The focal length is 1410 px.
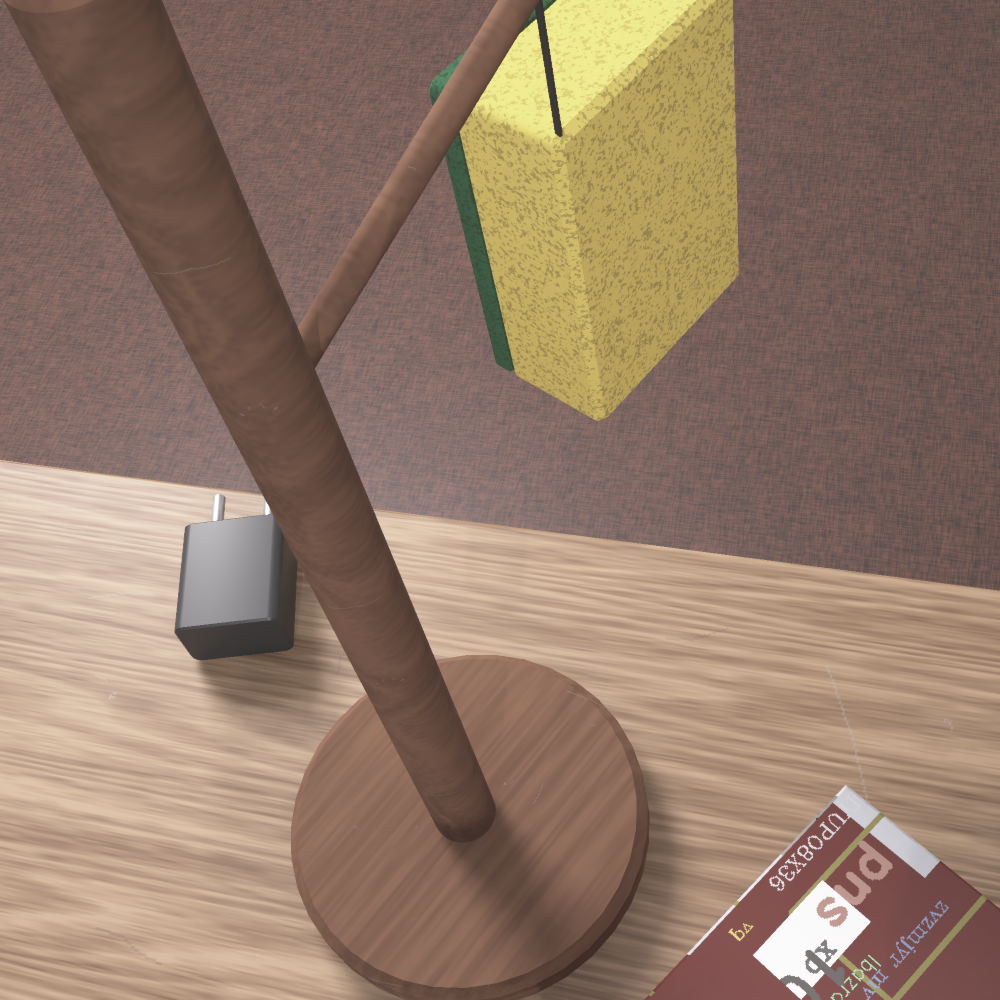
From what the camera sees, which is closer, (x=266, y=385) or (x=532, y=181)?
(x=266, y=385)

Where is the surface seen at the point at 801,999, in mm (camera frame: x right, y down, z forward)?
(69, 114, 322)

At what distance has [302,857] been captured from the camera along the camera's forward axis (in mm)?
422

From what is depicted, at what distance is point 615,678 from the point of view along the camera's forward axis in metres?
0.454

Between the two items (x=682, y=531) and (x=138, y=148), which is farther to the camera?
(x=682, y=531)

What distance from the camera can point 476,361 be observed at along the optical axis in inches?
55.74

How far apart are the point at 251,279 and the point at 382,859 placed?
0.788 feet

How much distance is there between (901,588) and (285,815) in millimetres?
210

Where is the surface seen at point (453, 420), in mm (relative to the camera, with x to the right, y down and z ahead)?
(-45, -78, 1378)

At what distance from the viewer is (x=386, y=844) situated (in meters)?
0.420

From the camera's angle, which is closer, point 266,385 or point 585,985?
point 266,385

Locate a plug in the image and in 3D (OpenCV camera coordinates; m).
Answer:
(236, 587), at (-0.088, 0.029, 0.469)

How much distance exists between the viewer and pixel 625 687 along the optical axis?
1.483 ft

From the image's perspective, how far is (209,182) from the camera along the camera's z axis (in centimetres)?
20.6

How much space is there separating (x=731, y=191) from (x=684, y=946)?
0.693 feet

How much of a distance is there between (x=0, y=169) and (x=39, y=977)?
1.457 metres

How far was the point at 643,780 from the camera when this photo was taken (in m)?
0.422

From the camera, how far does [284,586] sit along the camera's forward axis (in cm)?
47.4
